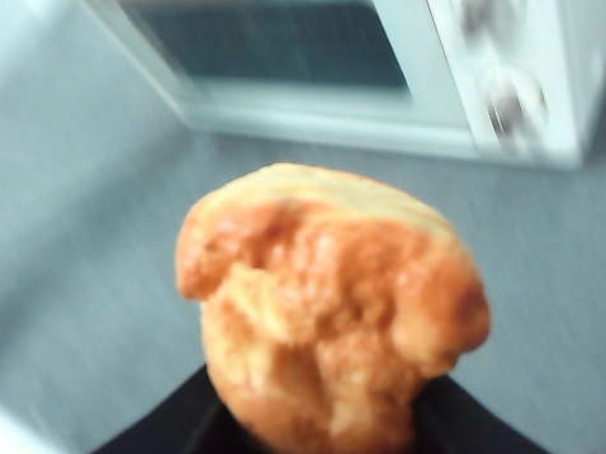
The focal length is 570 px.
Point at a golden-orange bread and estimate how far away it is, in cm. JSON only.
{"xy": [332, 306], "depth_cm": 8.1}
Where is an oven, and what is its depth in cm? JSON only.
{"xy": [408, 22], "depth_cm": 31.3}
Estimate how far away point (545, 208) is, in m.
0.372
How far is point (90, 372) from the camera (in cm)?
46.3
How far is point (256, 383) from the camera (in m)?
0.080
